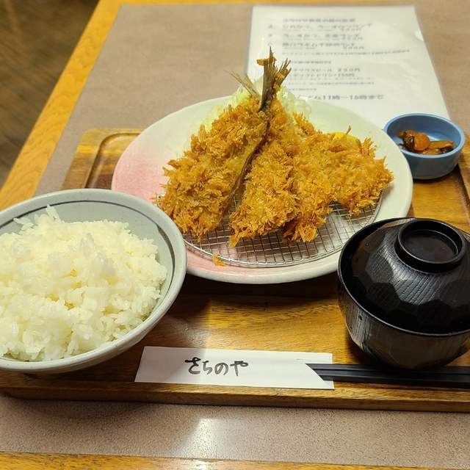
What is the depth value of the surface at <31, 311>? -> about 17.7 inches
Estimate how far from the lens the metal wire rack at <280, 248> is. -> about 21.5 inches
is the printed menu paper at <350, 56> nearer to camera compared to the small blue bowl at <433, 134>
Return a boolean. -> false
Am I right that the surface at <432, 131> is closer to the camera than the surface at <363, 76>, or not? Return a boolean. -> true
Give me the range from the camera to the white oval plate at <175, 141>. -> about 24.8 inches
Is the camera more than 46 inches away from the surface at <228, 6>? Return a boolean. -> false
